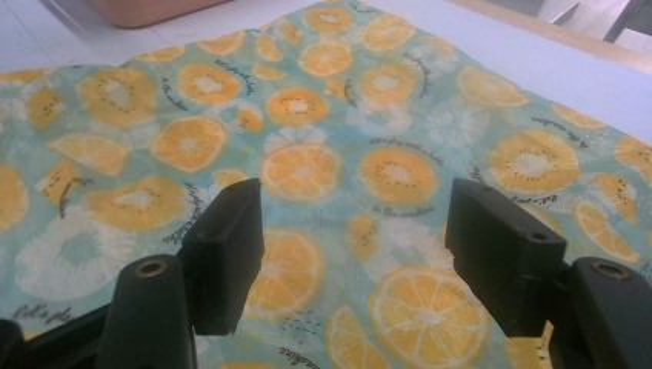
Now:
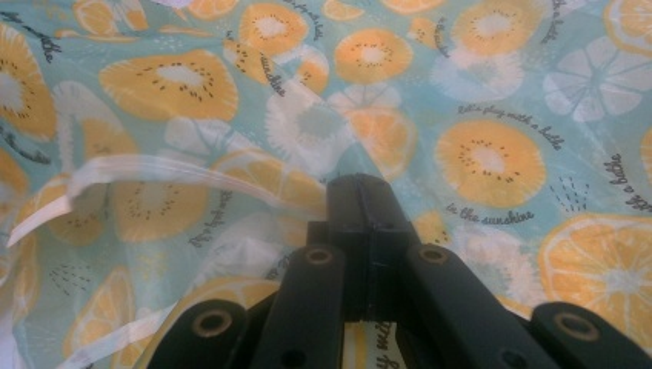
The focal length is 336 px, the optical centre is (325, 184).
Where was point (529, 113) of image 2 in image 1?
[419, 142]
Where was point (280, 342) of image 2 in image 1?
on the gripper
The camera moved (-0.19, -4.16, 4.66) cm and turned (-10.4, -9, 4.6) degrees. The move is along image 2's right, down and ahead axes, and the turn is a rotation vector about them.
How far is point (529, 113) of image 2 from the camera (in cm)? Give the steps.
Match in image 1: (419, 142)
Lens distortion: small
Corrected for the turn = (419, 142) rotated by (10.4, 9, -4.6) degrees = (478, 63)
Shift in x = 478 - 529 = -51 px
Pixels from centre = 478 - 325 = 153 px
Depth = (focal length * move right - pixels from centre * move ahead) / shift = (336 * (-0.19) - 153 * 4.66) / (-51) = (-63.84 - 712.98) / (-51) = -776.82 / (-51) = 15.2 cm
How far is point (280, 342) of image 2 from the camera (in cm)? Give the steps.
Match in image 1: it moves with the camera, so can't triangulate
Depth by eye ≈ 5.0 cm
